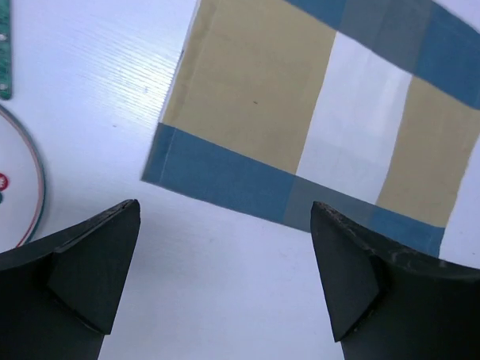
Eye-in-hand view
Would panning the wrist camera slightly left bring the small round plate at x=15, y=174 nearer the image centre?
Yes

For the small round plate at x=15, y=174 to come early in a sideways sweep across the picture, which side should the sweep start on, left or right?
Left

